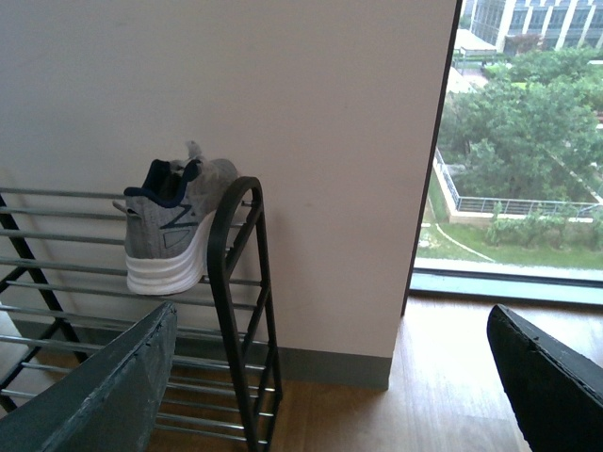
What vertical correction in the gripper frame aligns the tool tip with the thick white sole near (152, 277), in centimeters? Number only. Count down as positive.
14.8

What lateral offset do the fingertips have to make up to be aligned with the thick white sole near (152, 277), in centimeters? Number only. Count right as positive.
-15.2

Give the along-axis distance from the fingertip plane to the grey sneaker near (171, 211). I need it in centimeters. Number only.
23.8

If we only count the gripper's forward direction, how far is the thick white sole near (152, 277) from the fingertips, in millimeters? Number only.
211

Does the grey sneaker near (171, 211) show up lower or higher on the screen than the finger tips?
higher

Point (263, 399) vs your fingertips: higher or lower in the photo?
lower

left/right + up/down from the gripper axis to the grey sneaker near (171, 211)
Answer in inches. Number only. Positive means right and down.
[-5.2, 3.6]

